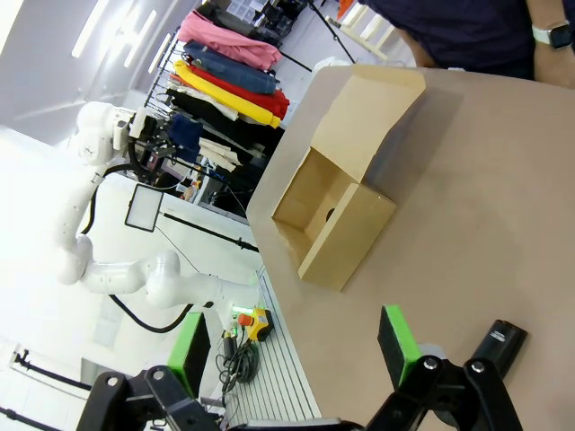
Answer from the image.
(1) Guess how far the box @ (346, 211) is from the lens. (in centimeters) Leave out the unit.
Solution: 47.8
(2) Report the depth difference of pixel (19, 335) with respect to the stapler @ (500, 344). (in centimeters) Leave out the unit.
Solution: 125.2
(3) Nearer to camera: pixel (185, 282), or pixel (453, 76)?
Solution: pixel (453, 76)
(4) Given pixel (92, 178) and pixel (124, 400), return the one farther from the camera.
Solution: pixel (92, 178)
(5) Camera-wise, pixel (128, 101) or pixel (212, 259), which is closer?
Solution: pixel (212, 259)
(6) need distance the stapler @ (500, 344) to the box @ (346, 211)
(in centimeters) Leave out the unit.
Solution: 29.0
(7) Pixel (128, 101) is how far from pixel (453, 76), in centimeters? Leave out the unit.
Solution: 652.7
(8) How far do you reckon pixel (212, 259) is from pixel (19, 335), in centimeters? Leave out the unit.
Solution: 145.7
